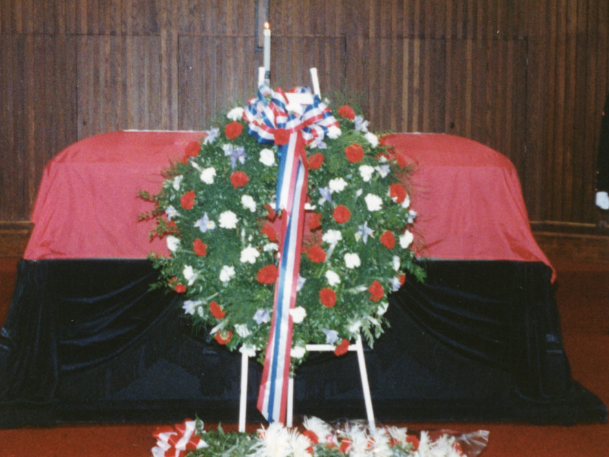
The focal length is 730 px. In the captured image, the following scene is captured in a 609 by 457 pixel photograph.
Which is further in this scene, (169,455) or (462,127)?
(462,127)

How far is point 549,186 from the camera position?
686 centimetres

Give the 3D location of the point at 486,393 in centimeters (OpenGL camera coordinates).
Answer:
(80, -72, -322)

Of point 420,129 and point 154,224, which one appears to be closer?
point 154,224

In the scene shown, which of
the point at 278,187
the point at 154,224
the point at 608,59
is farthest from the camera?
the point at 608,59

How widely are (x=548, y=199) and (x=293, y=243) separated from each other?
507 cm

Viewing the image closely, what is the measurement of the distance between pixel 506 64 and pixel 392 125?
1.20 m

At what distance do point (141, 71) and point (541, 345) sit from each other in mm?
4900

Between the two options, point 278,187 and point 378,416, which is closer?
point 278,187

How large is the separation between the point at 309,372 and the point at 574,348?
1.82 meters

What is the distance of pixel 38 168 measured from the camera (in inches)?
268

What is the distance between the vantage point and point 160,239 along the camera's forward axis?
3.03 meters

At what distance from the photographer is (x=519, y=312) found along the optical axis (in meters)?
3.18

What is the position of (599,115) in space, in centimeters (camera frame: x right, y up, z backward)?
(269, 102, -669)

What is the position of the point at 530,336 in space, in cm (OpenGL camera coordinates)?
(97, -47, -317)

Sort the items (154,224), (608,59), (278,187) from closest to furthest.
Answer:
(278,187)
(154,224)
(608,59)

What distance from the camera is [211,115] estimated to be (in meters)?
6.86

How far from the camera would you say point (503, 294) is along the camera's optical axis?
10.4 feet

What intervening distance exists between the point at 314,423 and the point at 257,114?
3.61 feet

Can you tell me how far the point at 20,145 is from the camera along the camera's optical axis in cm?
678

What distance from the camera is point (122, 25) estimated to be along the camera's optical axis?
680 centimetres

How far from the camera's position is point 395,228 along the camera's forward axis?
8.24 ft

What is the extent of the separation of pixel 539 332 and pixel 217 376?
4.60ft
